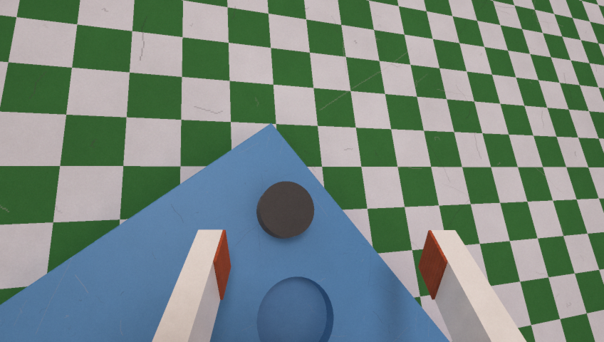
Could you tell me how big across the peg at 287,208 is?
approx. 2.4 cm
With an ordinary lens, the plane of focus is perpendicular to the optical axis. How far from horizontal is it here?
approx. 24°
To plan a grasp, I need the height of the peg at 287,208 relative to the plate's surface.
approx. 0.9 cm
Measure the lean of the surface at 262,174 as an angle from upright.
approx. 90°
